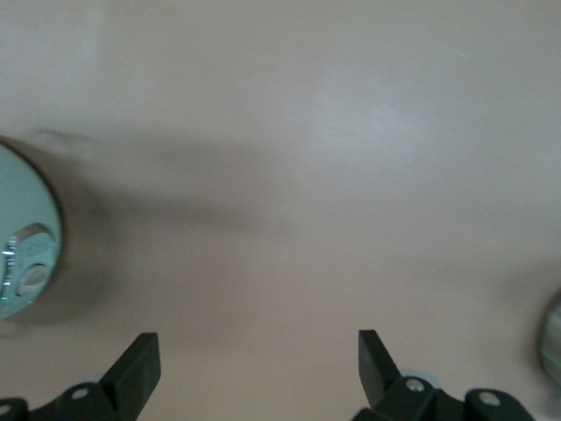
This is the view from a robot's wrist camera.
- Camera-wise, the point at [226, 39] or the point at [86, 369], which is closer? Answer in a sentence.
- From the camera's viewpoint, the closer of the point at [226, 39] and the point at [86, 369] is the point at [226, 39].
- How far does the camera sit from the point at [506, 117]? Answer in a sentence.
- In this image, the depth of the point at [506, 117] is roughly 0.444 m.
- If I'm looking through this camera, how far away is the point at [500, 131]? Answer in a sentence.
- Seen from the camera, the point at [500, 131] lies at a depth of 0.448 m.
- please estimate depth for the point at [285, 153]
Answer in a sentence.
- Measured from the camera, the point at [285, 153] is 0.452 m away.
